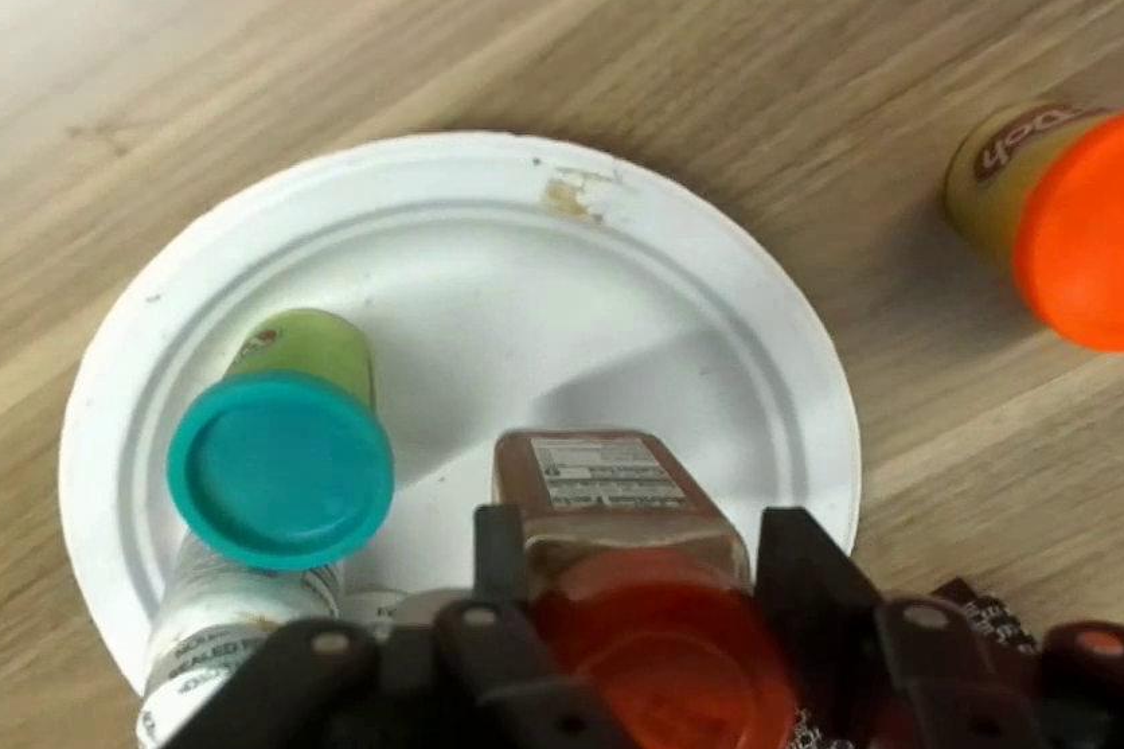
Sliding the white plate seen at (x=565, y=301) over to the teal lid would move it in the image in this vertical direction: down.
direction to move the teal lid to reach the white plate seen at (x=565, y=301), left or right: right
